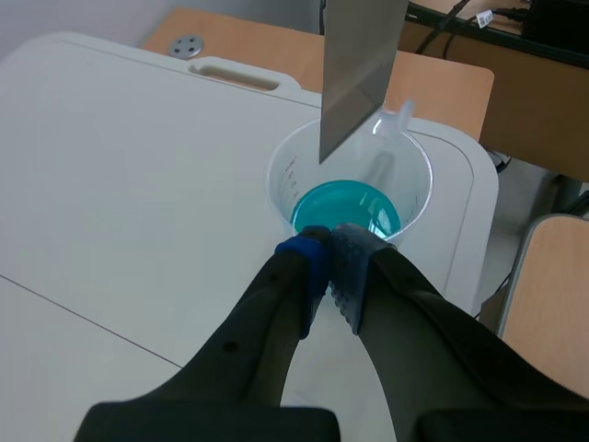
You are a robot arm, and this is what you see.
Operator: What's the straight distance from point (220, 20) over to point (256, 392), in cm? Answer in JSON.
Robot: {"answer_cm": 89.8}
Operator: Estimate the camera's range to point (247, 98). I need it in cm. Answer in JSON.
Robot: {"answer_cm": 37.5}
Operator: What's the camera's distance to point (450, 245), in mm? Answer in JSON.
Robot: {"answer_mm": 279}
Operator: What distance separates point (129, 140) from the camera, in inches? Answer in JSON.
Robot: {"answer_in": 14.2}
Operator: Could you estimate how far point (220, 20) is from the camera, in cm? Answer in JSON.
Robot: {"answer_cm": 79.8}
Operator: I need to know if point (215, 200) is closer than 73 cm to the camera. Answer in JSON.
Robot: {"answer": true}
